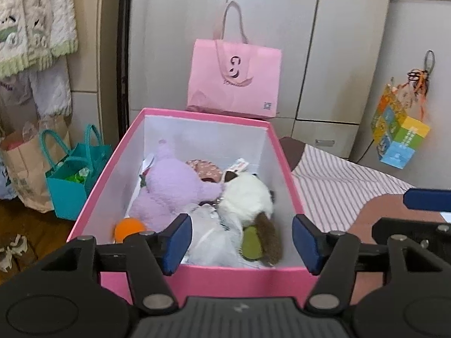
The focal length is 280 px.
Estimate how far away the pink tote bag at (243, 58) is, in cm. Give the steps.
Actual size ≈ 31.1 cm
Endpoints: (193, 53), (280, 63)
Size in the image = √((280 - 193)² + (63 - 53)²) = 88 px
Depth = focal length · actual size / size in the image = 280 · 31.1 / 88 = 99.0 cm
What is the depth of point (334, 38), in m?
1.053
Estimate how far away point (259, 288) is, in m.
0.207
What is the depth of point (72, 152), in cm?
102.1
